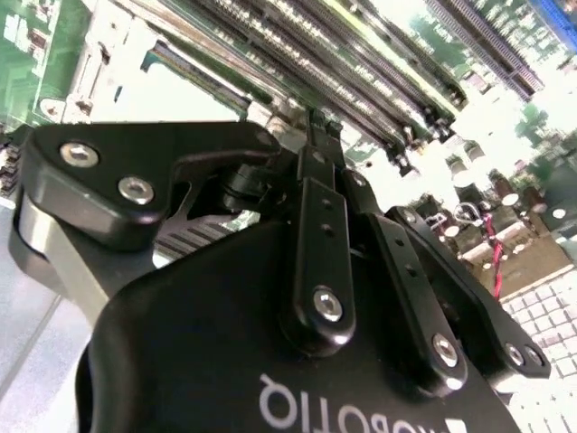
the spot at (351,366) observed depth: 2.8in
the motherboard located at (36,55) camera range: 5.3in
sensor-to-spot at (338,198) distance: 4.2in
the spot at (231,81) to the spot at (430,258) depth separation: 0.9in
